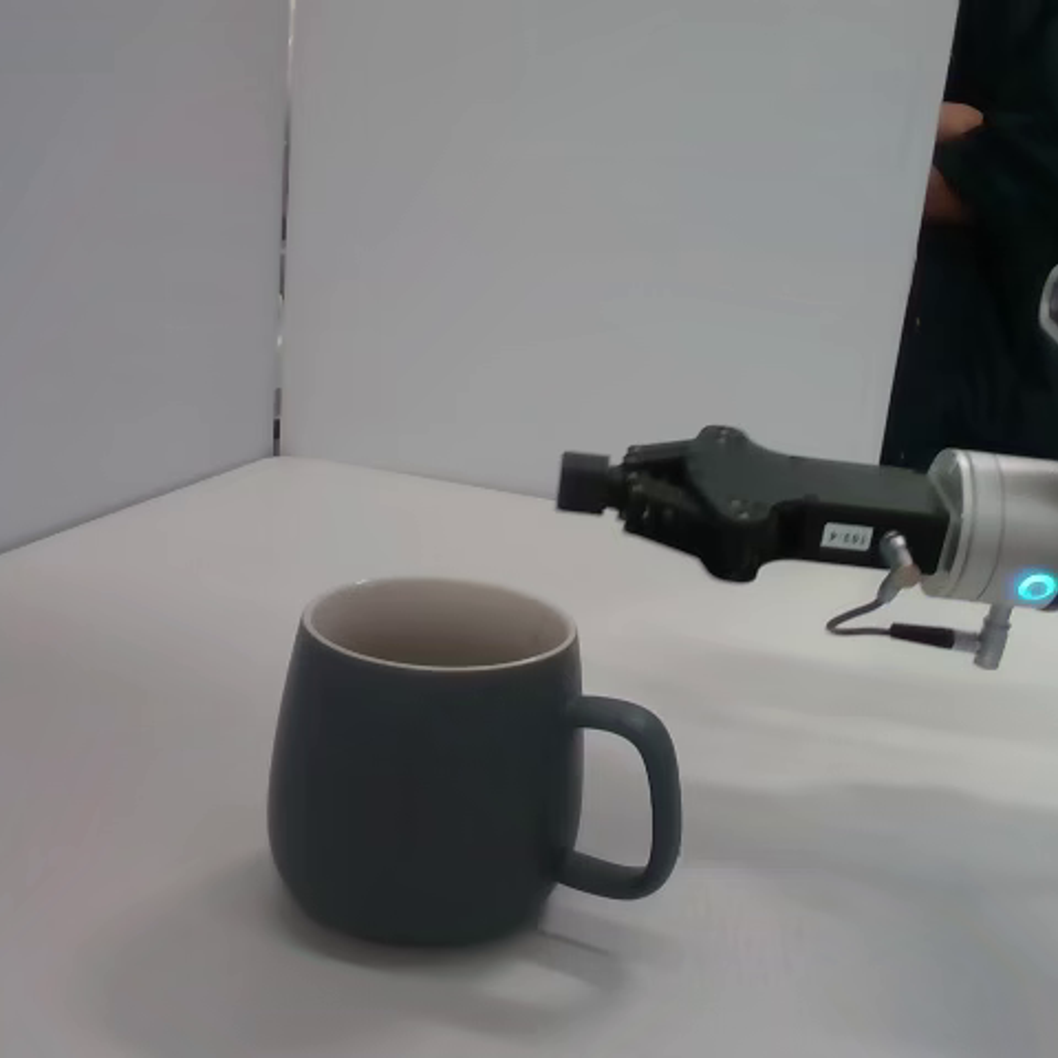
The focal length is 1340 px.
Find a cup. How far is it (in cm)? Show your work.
Pixel: (437, 710)
Edge pixels: (272, 761), (675, 761)
Apparent size = 675 - 272 = 403 px
Actual size ≈ 11.6 cm
Depth = focal length * actual size / apparent size = 1340 * 11.6 / 403 = 38.6 cm
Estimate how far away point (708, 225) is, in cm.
79.5
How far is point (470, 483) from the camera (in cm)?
87.8
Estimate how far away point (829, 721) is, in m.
0.576
